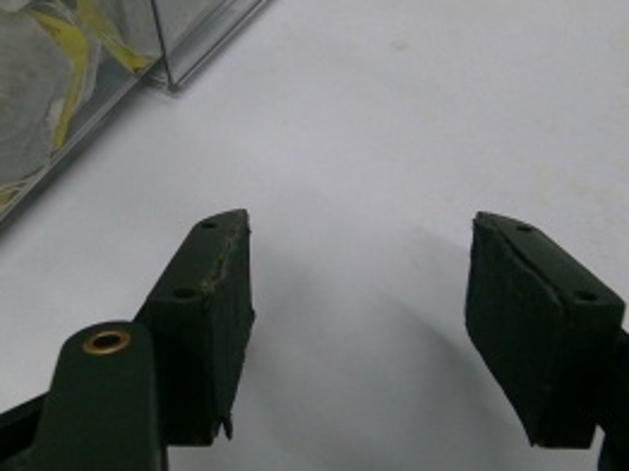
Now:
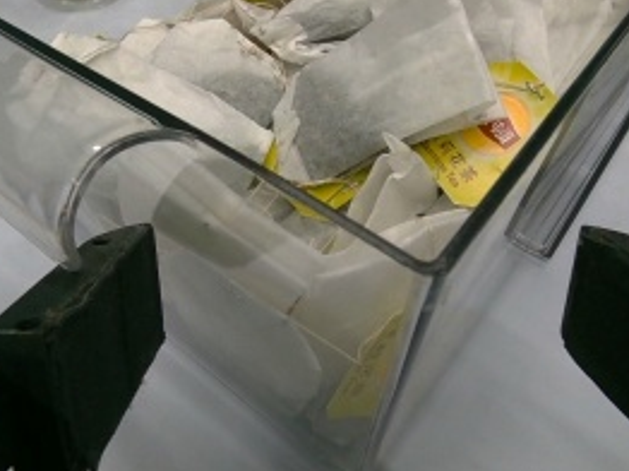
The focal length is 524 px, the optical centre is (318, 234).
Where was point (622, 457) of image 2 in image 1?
hidden
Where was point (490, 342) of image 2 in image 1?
[80, 197]
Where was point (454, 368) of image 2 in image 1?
[23, 233]
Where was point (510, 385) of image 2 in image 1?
[90, 243]
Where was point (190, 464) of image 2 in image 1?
out of view
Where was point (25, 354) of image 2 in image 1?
on the gripper
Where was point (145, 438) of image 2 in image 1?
out of view
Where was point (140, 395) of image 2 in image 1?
out of view
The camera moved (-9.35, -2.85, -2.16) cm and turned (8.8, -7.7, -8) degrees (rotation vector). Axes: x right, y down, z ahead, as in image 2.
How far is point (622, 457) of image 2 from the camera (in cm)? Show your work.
In image 1: hidden, so can't triangulate
Estimated depth ≈ 13.8 cm
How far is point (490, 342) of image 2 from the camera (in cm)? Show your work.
In image 1: (80, 197)
Lens distortion: small
Without the rotation = (80, 197) rotated by (-8.8, 7.7, 8) degrees = (163, 251)
Parallax in x = 163 - 490 = -327 px
Pixels from centre = 163 - 318 = -155 px
Depth = (focal length · move right - pixels from centre · move ahead) / parallax = (524 · (-9.35) - (-155) · (-2.16)) / (-327) = (-4899.4 - 334.8) / (-327) = -5234.2 / (-327) = 16.0 cm
